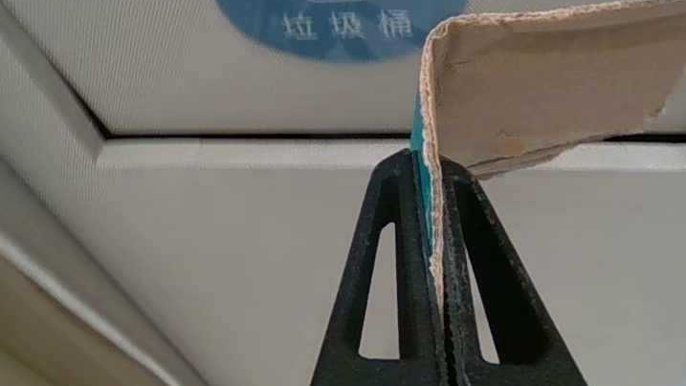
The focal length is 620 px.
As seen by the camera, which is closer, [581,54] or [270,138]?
[581,54]

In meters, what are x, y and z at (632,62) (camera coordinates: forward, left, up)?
(0.128, -0.061, 0.027)

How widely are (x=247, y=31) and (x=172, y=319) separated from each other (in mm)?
302

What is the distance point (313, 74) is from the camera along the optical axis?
27.3cm

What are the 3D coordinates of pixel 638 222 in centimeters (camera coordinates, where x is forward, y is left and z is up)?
(31.5, -15.3, -1.5)

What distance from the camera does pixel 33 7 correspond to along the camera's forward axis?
255 millimetres

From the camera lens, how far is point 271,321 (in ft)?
1.534

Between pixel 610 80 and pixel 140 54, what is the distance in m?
0.207

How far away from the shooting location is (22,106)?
29.8 cm

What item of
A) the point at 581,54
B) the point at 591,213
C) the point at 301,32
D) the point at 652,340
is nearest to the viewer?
the point at 581,54

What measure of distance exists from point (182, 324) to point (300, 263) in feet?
0.521

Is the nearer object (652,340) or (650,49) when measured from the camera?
(650,49)

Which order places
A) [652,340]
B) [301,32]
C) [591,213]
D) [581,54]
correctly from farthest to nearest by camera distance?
[652,340] → [591,213] → [301,32] → [581,54]

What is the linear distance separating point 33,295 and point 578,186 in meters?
0.320

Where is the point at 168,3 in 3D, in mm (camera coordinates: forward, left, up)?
(246, 68, 74)

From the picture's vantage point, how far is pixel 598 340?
430 mm

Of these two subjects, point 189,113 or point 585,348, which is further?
point 585,348

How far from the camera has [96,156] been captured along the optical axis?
332 millimetres

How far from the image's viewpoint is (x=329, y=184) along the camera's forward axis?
1.045 ft

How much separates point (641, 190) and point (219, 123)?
8.22 inches

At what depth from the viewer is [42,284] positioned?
1.179ft

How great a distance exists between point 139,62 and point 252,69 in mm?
50

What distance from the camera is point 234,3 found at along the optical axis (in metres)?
0.243
